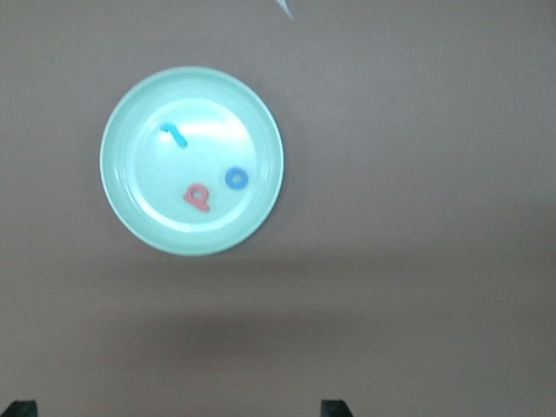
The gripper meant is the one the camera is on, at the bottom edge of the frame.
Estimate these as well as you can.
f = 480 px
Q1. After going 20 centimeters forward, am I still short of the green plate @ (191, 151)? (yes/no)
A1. yes

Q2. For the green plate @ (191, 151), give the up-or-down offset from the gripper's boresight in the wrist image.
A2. 11.7 centimeters up

